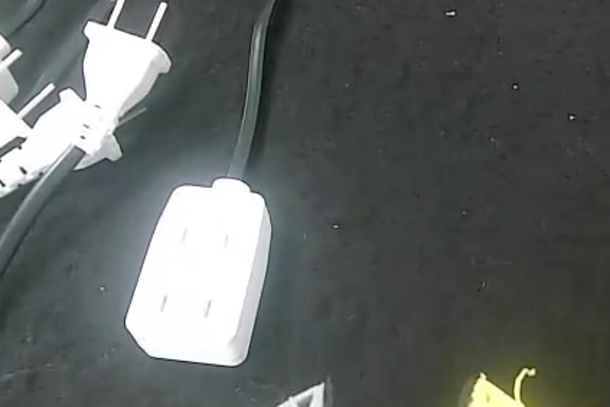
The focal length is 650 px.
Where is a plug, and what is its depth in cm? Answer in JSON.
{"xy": [195, 303], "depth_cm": 17.3}
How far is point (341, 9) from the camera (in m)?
0.245
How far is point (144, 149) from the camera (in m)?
0.216
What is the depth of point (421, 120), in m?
0.226
